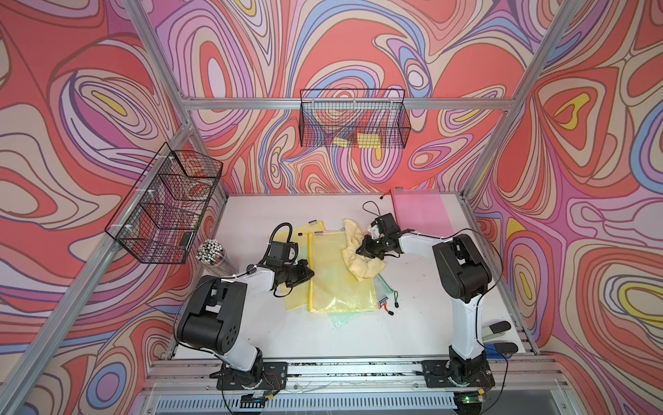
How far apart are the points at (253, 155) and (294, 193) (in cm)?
27.3
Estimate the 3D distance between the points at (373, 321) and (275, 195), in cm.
75.6
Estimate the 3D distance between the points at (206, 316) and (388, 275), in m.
0.680
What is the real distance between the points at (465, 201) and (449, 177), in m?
0.168
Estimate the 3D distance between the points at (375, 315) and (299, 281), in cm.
28.6
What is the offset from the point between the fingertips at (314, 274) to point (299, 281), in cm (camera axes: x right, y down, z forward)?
-4.0, 0.3, -9.2
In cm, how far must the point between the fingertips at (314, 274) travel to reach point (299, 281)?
10.2
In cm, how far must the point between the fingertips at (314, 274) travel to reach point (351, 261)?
15.1
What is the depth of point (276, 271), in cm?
69.0
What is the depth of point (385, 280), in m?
0.938
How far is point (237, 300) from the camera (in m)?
0.474
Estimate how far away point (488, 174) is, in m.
1.096
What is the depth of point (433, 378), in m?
0.742
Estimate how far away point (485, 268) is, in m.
0.571
